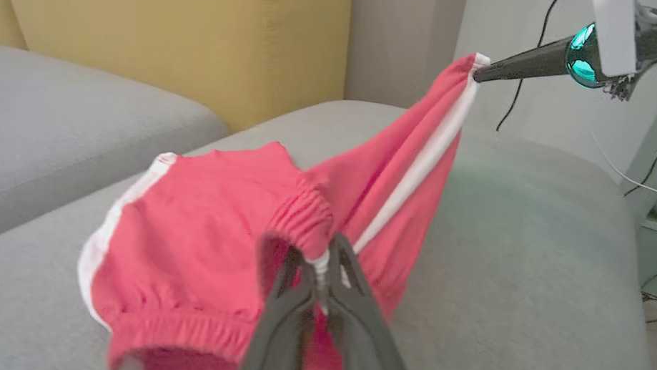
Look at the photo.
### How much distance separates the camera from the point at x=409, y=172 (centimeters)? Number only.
22.6

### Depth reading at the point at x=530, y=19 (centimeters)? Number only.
88.7

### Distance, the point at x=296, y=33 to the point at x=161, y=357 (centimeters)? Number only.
65.2

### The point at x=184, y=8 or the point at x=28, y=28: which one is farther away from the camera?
point at x=28, y=28

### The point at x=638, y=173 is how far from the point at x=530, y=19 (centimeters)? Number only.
44.7

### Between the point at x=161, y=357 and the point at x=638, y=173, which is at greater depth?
point at x=638, y=173

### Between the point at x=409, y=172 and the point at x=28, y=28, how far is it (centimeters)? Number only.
146.5

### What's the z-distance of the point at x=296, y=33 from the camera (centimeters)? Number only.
69.8

